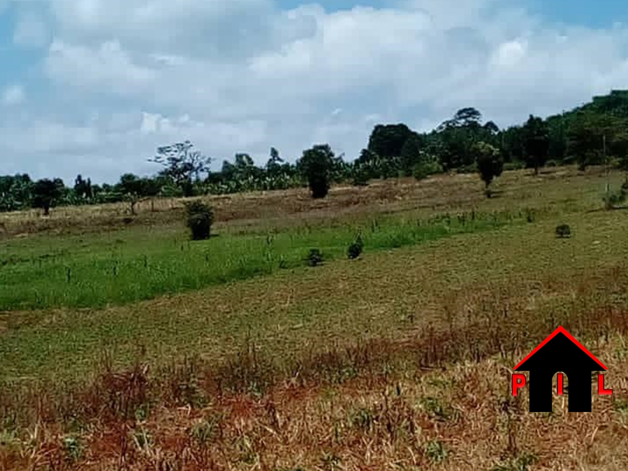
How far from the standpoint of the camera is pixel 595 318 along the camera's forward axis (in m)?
8.90

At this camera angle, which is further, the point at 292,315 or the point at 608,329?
the point at 292,315

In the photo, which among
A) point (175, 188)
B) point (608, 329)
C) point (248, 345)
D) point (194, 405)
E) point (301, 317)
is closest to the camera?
point (194, 405)

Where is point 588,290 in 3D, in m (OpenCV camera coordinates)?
(4.60, 0.93, 12.35)

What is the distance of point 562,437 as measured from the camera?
189 inches

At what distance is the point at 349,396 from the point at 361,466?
1.46 metres

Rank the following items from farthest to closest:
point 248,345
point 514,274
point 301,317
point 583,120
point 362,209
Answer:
point 583,120, point 362,209, point 514,274, point 301,317, point 248,345

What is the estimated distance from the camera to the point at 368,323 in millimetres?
12242

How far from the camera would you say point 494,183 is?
47.4 metres

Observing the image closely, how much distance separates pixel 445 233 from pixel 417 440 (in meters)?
21.1

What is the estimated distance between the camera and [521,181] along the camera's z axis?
47983 mm

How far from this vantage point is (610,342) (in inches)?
272

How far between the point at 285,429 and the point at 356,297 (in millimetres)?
10171

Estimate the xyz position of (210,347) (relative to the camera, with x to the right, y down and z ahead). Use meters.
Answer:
(-1.61, 1.75, 11.39)

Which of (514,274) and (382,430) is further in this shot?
(514,274)

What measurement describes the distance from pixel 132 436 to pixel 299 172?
62820mm

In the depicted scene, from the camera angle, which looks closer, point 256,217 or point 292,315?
point 292,315

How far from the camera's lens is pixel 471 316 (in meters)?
11.5

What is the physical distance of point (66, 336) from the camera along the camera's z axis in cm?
1362

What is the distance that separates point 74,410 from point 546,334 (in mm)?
5338

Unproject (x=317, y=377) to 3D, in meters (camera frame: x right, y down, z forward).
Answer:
(0.04, 1.35, 6.95)

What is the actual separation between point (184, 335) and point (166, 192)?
4944 cm

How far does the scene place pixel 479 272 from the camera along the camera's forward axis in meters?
16.8
